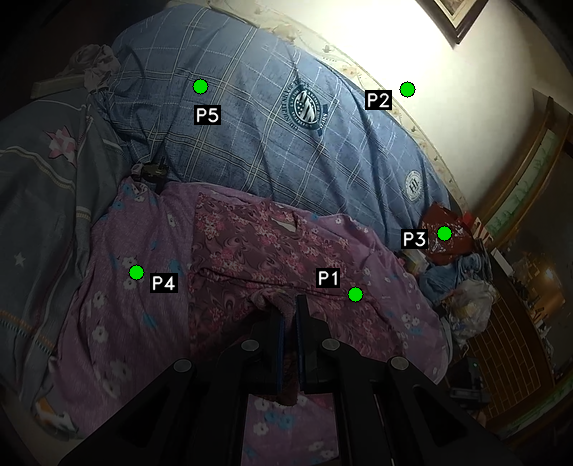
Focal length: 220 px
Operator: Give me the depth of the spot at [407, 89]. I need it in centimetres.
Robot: The depth is 74.5 centimeters.
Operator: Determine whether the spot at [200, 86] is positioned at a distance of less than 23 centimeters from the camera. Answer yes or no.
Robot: No
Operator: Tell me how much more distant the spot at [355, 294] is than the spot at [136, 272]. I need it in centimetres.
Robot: My estimate is 22.1 centimeters.
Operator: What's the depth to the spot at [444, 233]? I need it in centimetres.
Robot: I'd say 79.5 centimeters.
